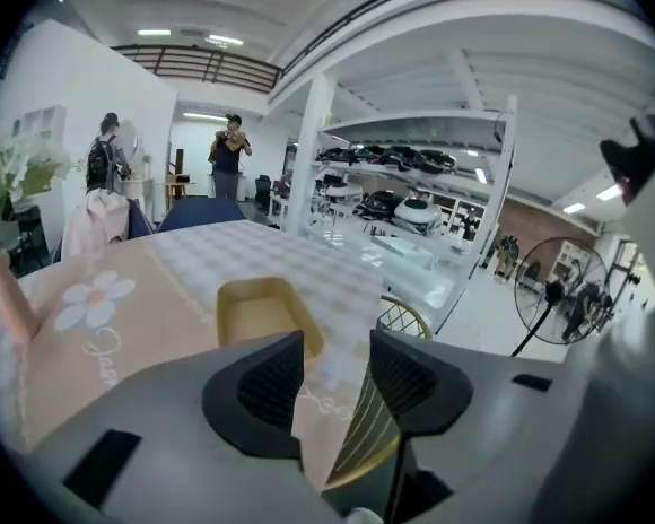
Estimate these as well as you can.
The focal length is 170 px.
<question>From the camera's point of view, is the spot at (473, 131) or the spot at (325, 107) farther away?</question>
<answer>spot at (325, 107)</answer>
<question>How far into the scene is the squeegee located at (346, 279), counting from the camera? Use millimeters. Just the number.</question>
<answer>not in the image</answer>
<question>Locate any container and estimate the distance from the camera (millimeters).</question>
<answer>(264, 309), 262 millimetres</answer>
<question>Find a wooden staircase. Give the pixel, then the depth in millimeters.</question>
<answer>no wooden staircase in view</answer>
